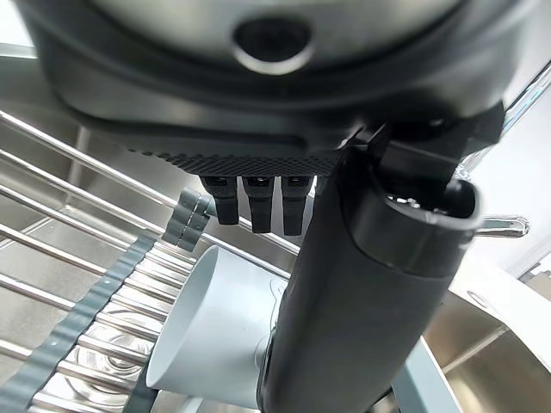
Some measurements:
> The surface at (241, 333) — depth?
0.129 metres
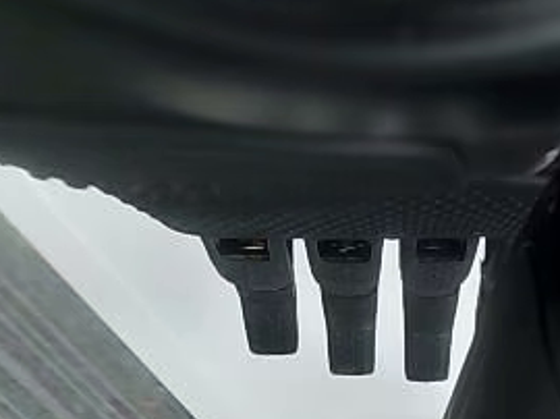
> The surface at (202, 227) — depth?
0.095 metres
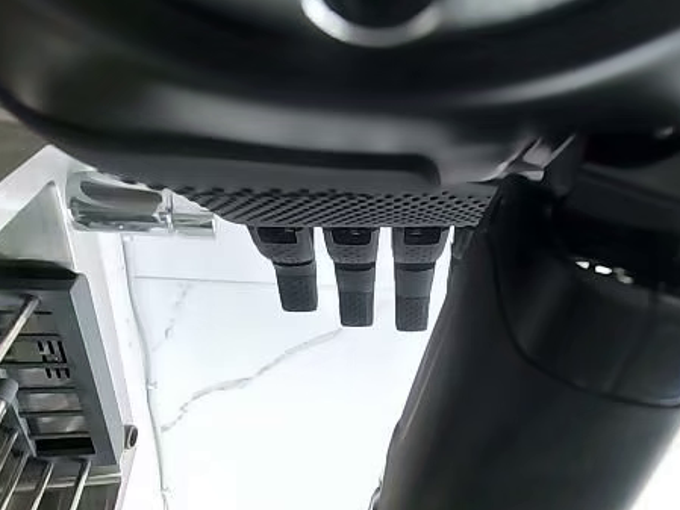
> The surface at (244, 176) — depth?
0.076 metres
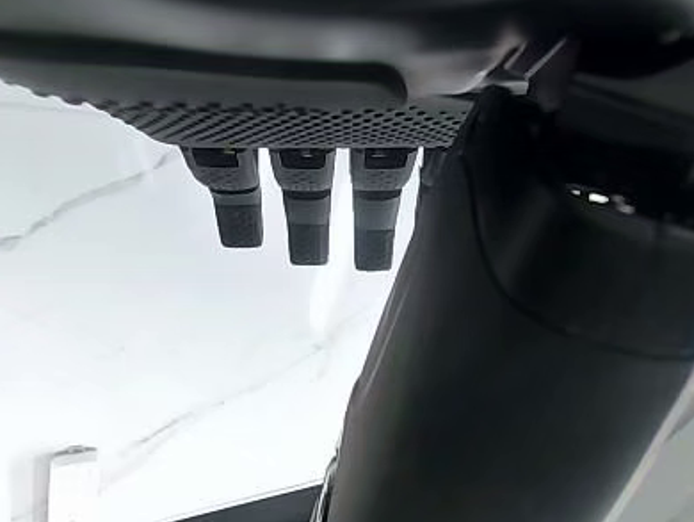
> The surface at (150, 321) — depth?
0.675 metres
